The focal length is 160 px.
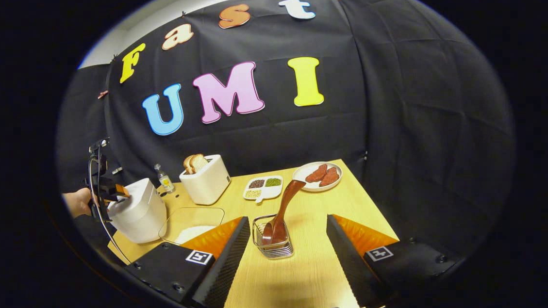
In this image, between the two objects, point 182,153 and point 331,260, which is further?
point 182,153

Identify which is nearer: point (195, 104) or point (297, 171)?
point (297, 171)

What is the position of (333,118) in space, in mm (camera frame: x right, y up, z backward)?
(335, 230, -810)

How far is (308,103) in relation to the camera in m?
0.78

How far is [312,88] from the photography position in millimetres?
748

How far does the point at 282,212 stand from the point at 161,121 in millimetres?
915

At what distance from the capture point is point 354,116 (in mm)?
811

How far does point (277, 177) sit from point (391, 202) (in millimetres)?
740

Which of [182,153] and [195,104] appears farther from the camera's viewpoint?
[182,153]

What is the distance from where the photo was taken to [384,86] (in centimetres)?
61.1

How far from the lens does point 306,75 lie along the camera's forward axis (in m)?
0.72

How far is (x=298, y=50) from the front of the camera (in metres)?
0.67

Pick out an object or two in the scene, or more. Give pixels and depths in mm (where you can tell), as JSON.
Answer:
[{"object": "rice cooker", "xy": [137, 211]}, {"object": "brown wooden spoon", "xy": [285, 202], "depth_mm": 300}, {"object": "wire chopstick holder", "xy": [273, 248]}, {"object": "white toaster", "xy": [207, 180], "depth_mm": 584}, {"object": "small bottle", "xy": [164, 177], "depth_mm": 706}, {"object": "wooden table", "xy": [314, 204], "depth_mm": 469}]

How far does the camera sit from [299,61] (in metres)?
0.69

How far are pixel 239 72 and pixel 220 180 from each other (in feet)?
2.04

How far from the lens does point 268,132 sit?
824 mm

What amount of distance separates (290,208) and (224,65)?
0.83 meters

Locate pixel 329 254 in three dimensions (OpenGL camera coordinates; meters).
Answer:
(0.124, -0.271, -0.274)
